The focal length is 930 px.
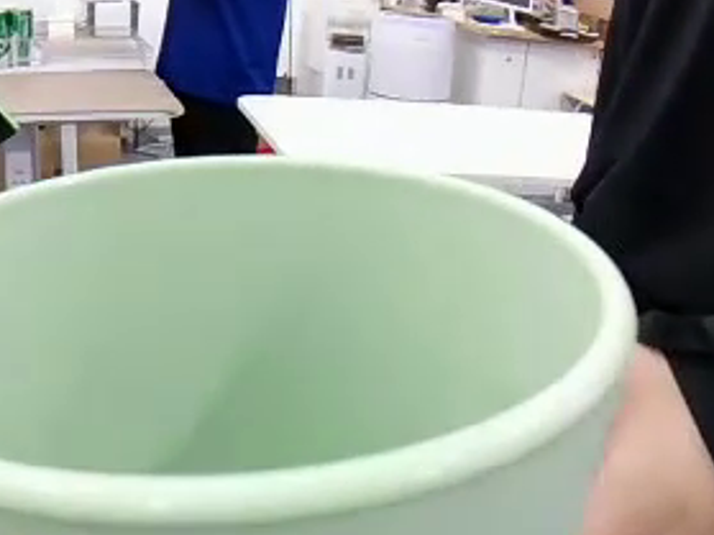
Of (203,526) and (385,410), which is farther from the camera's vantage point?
(385,410)

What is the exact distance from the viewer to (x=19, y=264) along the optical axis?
0.369 feet

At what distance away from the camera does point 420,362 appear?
123 mm

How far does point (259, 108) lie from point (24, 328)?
1.551m

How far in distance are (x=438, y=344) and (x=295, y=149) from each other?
1243 millimetres

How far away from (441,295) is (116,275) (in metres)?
0.044

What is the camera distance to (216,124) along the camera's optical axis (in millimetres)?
1972

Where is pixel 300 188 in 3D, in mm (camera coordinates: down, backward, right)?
(-11, -124, -7)

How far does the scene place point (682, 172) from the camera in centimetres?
44.2

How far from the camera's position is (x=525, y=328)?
10.7 centimetres

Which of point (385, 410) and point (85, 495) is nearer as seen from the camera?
point (85, 495)

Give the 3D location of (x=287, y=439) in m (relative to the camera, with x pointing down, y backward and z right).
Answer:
(0.025, -0.135, -0.010)

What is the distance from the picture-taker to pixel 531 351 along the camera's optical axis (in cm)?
10.6

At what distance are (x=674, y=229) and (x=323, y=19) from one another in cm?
460.7

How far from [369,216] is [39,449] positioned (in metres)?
0.055

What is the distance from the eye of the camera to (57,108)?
1.591 meters

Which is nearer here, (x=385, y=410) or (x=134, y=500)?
(x=134, y=500)

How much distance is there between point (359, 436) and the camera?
13.2 cm

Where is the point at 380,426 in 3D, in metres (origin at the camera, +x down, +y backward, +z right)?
(0.022, -0.129, 0.003)

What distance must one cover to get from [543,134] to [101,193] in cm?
161.5

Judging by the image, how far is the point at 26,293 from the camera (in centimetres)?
11.4
